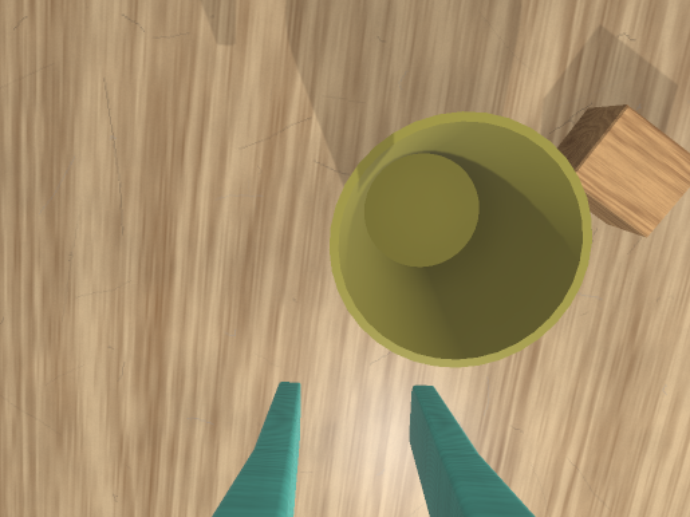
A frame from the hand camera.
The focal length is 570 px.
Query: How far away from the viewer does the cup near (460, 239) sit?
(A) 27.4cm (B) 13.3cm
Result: (A)
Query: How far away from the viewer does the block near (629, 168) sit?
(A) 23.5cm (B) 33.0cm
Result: (A)
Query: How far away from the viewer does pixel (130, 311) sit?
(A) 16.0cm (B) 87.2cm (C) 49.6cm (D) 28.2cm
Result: (D)
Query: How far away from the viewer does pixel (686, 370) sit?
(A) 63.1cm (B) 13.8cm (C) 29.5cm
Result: (C)
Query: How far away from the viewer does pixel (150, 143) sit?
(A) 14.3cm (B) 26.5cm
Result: (B)
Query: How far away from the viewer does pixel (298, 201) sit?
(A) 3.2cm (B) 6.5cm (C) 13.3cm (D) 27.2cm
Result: (D)
